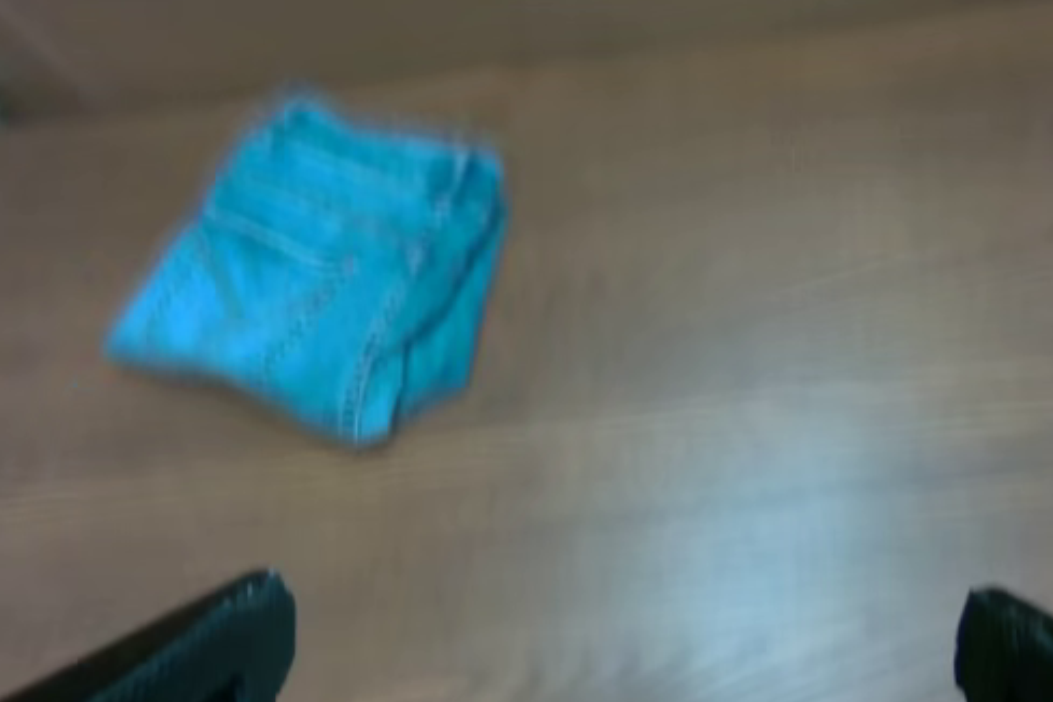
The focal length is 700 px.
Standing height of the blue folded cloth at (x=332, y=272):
75 mm
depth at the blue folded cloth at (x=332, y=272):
502 mm
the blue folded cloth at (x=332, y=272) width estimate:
230 mm
